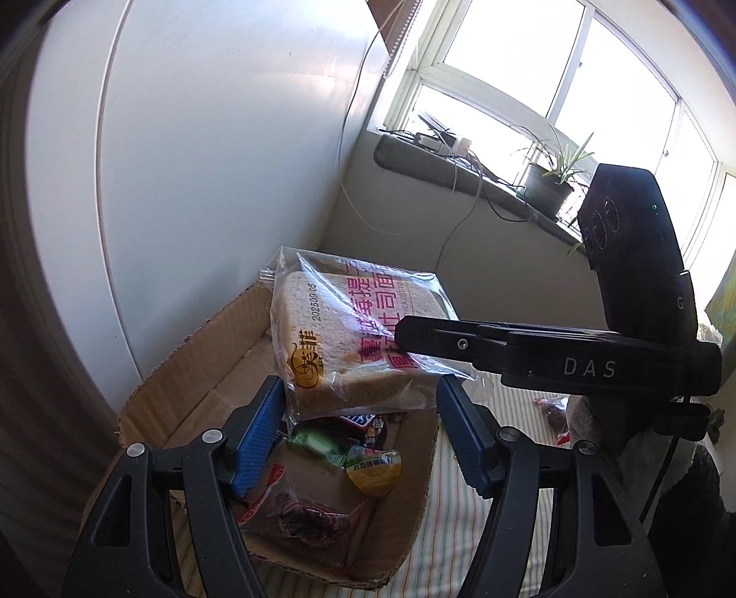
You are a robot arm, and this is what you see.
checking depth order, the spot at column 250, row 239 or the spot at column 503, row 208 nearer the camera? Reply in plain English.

The spot at column 250, row 239 sits closer.

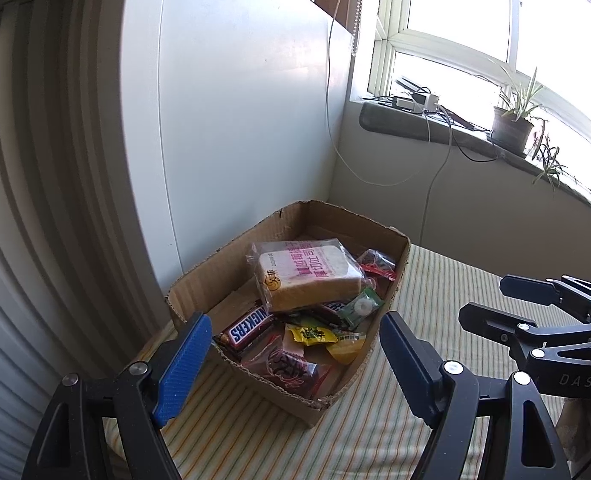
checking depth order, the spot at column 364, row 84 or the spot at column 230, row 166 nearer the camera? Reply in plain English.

The spot at column 230, row 166 sits closer.

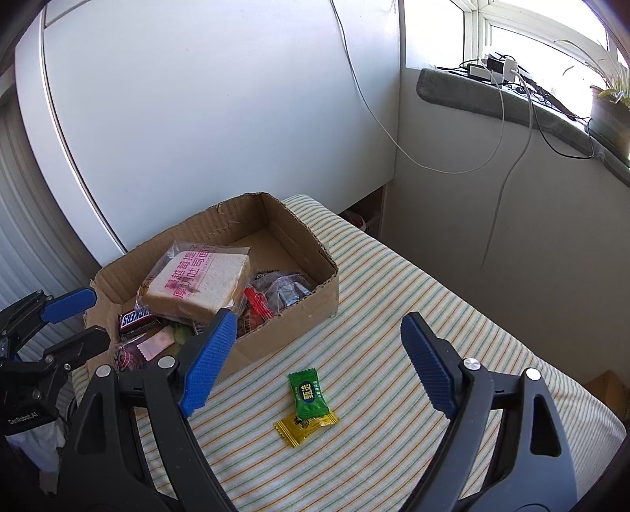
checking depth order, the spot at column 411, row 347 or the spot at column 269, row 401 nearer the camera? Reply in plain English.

The spot at column 411, row 347 sits closer.

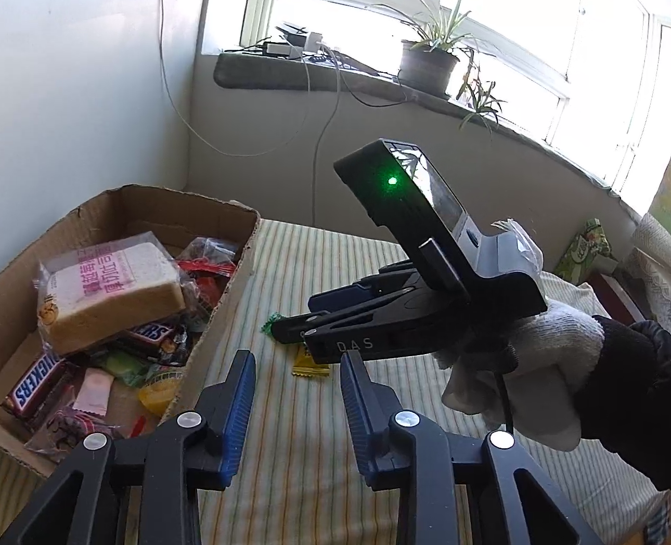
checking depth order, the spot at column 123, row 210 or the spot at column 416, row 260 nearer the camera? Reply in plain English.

The spot at column 416, row 260 sits closer.

